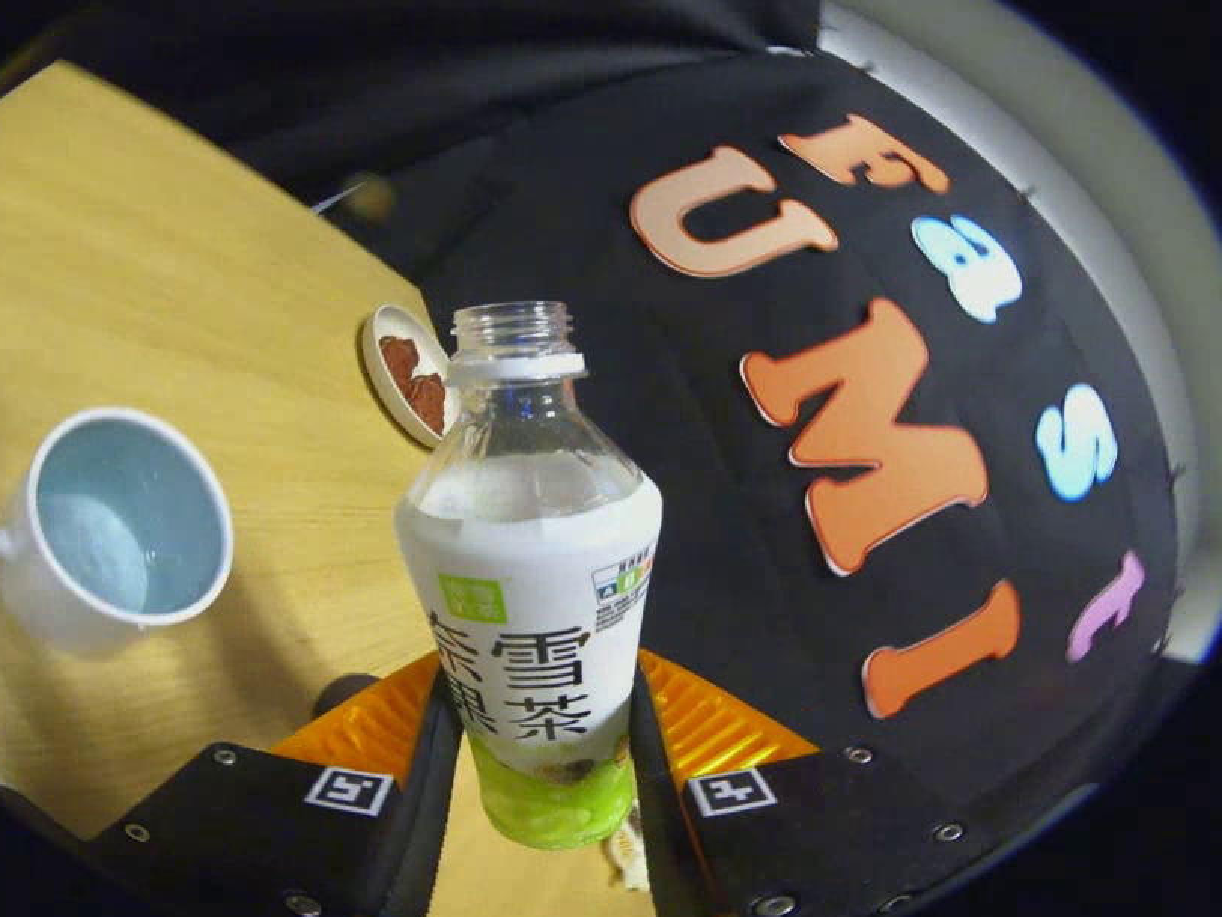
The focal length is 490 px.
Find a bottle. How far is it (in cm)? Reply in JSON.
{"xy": [531, 506], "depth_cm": 8.5}
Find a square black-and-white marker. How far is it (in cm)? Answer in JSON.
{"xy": [351, 792], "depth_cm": 6.1}
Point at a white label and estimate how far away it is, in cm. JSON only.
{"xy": [531, 586], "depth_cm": 8.4}
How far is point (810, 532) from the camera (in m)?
0.552
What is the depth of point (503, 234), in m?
0.762
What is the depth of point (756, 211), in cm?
64.9
